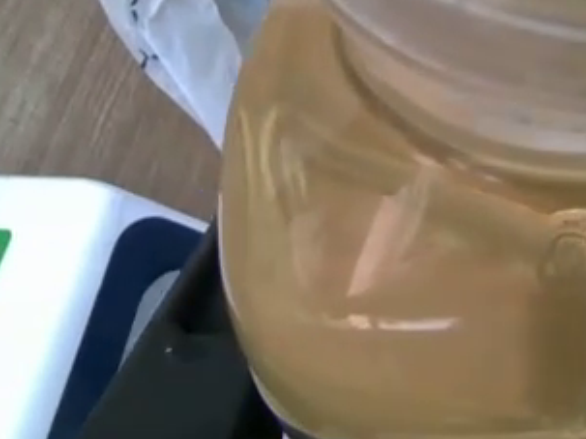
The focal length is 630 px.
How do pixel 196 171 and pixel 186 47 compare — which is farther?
pixel 196 171

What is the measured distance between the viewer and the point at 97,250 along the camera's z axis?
0.536 feet

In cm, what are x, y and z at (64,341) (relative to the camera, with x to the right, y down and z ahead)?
(-5.0, 2.7, 15.9)

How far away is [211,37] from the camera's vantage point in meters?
0.210

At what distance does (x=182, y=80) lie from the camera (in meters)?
0.206

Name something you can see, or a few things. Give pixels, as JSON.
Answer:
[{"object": "bottle", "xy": [528, 308]}]

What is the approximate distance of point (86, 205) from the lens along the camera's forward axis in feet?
0.545

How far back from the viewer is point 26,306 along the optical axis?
163mm

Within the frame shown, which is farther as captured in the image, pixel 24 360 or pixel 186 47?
pixel 186 47

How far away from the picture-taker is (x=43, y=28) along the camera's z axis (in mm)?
213

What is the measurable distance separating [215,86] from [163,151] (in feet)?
0.145

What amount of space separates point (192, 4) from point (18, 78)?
0.187 ft

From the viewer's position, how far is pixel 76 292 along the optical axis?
0.161 metres

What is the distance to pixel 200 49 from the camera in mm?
207

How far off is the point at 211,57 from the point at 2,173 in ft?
0.230

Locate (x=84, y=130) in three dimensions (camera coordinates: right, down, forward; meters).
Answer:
(-0.067, -0.030, 0.224)

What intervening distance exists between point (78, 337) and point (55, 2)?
11.5 centimetres
